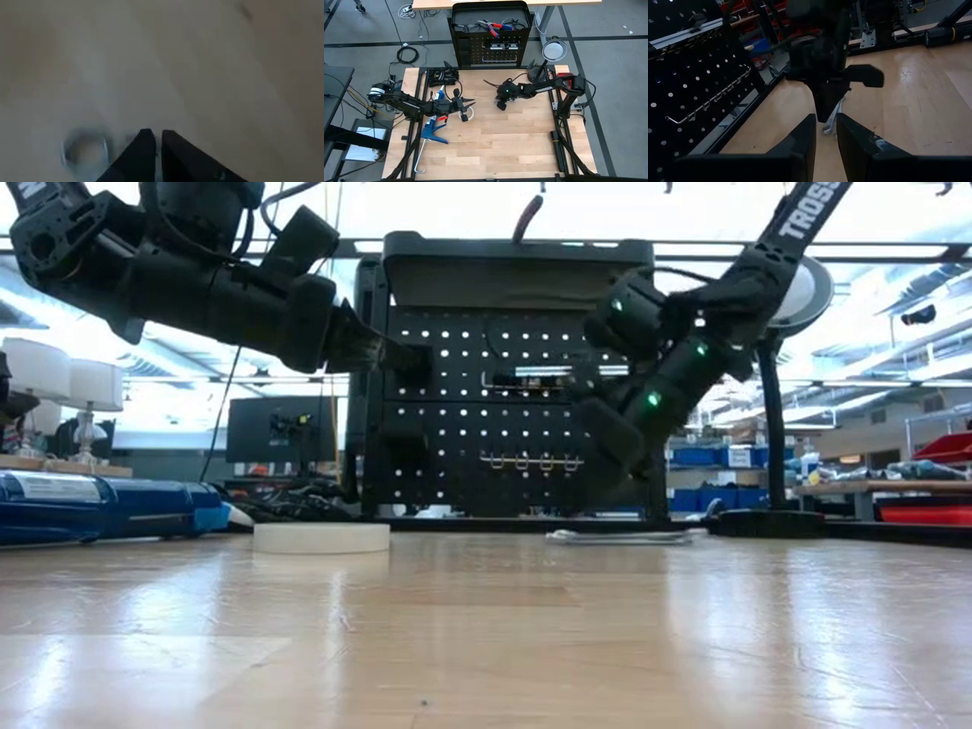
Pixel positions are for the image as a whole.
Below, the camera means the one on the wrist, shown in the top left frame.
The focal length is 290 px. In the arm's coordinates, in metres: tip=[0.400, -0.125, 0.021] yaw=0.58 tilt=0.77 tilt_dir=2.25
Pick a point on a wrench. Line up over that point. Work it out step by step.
Wrench: pixel (82, 149)
Where the gripper would land: (156, 150)
Gap right in the image ≈ -0.034 m
Gap up in the image ≈ 0.002 m
Image right, in the arm's axes = (cos(yaw), sin(yaw)) = (cos(0.58), sin(0.58)) = (0.836, 0.548)
Image up, in the arm's axes = (-sin(yaw), cos(yaw)) = (-0.548, 0.836)
Move = gap right * image right + gap up * image up = -0.034 * (0.836, 0.548) + 0.002 * (-0.548, 0.836) = (-0.030, -0.017) m
Target = tip + move = (0.400, -0.125) + (-0.030, -0.017) = (0.370, -0.142) m
Length of the move = sqrt((-0.030)^2 + (-0.017)^2) = 0.034 m
Lined up before moving (within 0.02 m)? 0.034 >= 0.02, so no
